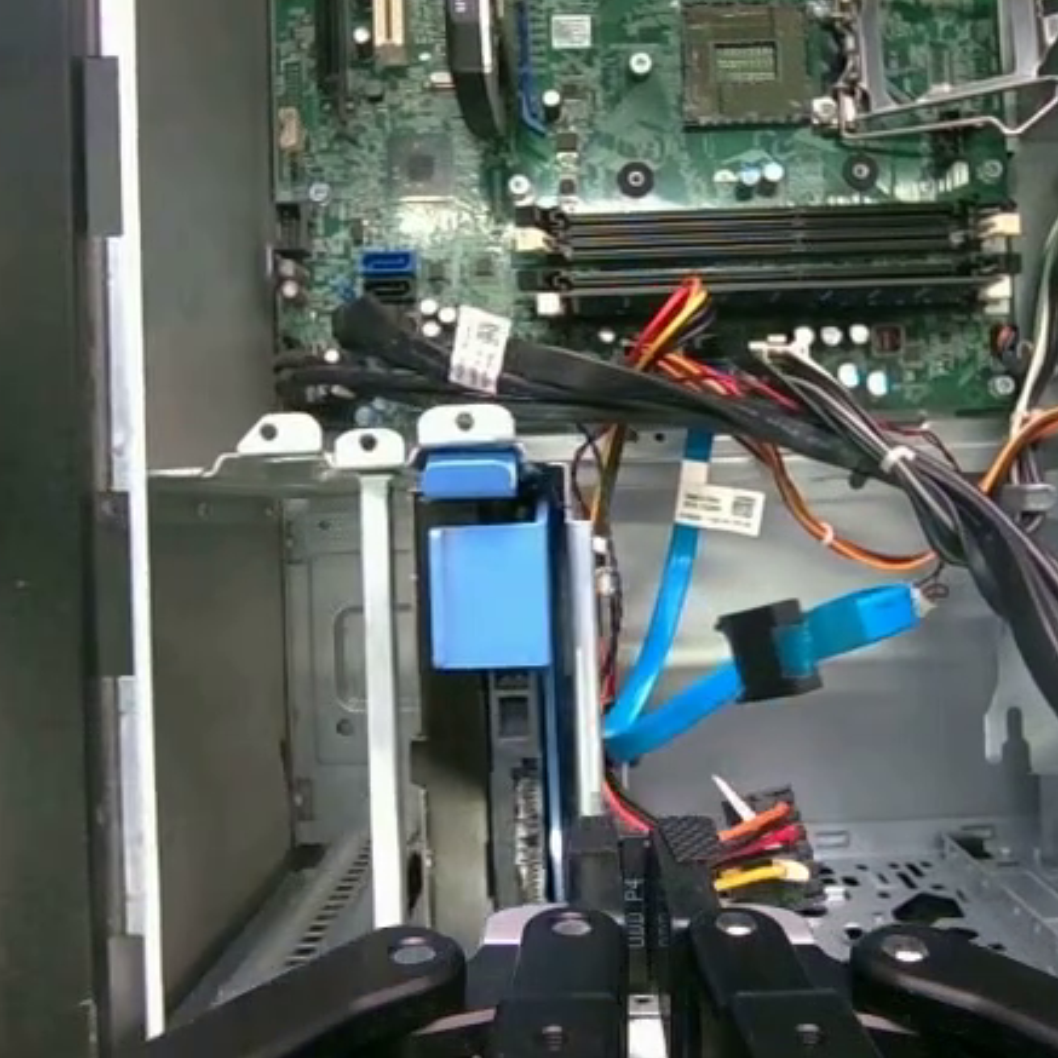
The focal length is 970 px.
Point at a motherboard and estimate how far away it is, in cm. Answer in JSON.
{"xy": [558, 107], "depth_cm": 31.3}
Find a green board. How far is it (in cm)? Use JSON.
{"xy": [391, 173], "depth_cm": 31.8}
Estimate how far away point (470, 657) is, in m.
0.175
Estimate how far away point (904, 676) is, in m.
0.331
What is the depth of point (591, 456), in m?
0.274
